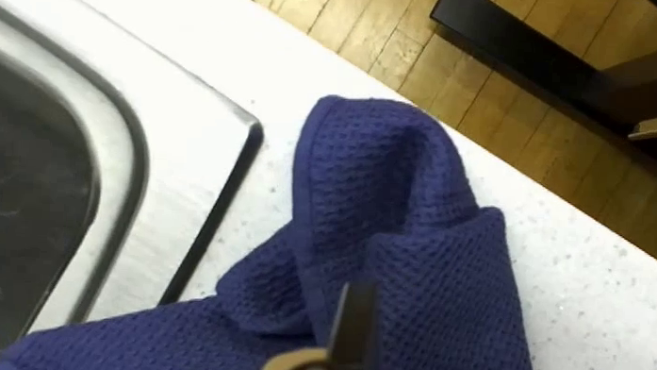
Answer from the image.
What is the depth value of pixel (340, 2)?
About 119.1 cm.
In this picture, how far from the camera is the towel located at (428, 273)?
About 24.4 cm.
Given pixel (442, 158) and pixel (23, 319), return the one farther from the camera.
Pixel (23, 319).
